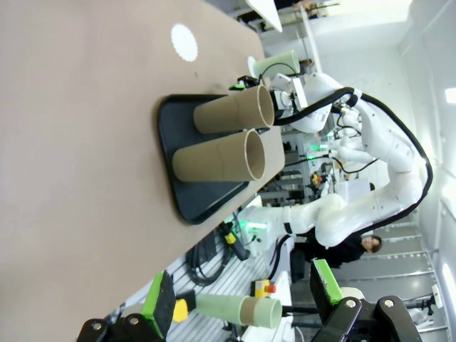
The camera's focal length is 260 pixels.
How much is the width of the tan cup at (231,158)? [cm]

7.2

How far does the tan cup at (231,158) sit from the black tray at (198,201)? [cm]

17.6

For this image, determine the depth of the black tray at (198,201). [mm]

545

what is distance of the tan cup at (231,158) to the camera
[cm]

40.6

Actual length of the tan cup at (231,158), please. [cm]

16.7

